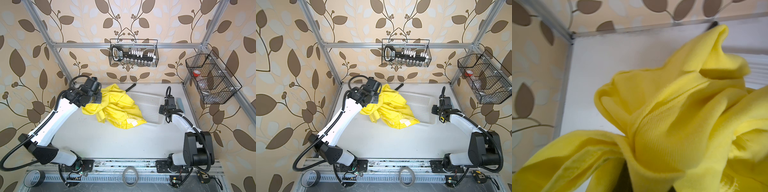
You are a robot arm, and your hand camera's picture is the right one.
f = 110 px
how much further is point (552, 124) than point (638, 179) from the cam
[1] 28.6 cm
[2] 13.9 cm
[3] 19.9 cm
[4] 41.0 cm

[4] 41.0 cm

How far is point (600, 33) located from point (638, 179)?
[1] 57.1 cm
[2] 39.0 cm

[1] 57.1 cm

I need the actual distance from point (766, 34) to point (643, 22), not the on-screen one.
[1] 125.8 cm
[2] 204.4 cm
[3] 77.4 cm
[4] 47.7 cm

[4] 47.7 cm

How much distance separates the camera from point (546, 48)?
[1] 10.7 cm
[2] 22.1 cm
[3] 45.7 cm
[4] 5.2 cm

[3] 45.7 cm

What is the distance between the camera and point (643, 22)?
[1] 27.0 cm
[2] 8.7 cm
[3] 15.3 cm
[4] 47.6 cm

[4] 47.6 cm

What is the distance between the camera and point (600, 33)?
[1] 50.4 cm
[2] 34.3 cm
[3] 23.4 cm

[1] 50.4 cm

Report the depth value at point (576, 22).
[1] 27.4 cm
[2] 48.9 cm
[3] 87.5 cm
[4] 15.3 cm

[2] 48.9 cm

Tell me how far into the scene point (766, 34) sits, measured from the camera.
[1] 26.4 cm
[2] 38.0 cm

[2] 38.0 cm

